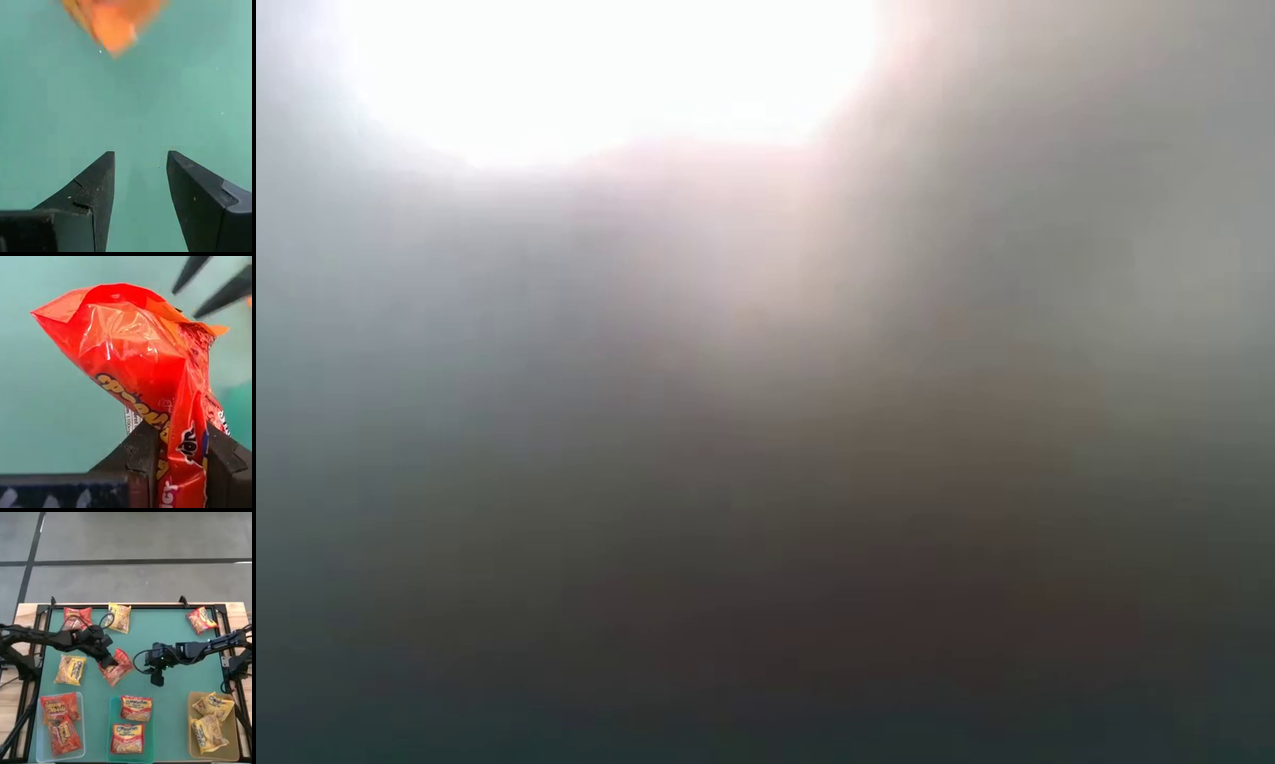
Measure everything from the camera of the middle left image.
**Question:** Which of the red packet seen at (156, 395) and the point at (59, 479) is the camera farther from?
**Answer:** The red packet seen at (156, 395) is further away.

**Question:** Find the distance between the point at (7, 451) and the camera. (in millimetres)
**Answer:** 150 millimetres.

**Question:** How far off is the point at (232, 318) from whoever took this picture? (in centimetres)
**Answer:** The camera is 33.4 centimetres from the point at (232, 318).

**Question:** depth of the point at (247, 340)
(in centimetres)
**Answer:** Close to 34.9 centimetres.

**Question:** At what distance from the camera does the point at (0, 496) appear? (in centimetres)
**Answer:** Roughly 3.8 centimetres.

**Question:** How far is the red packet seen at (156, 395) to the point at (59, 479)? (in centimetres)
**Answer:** Somewhere around 4.8 centimetres.

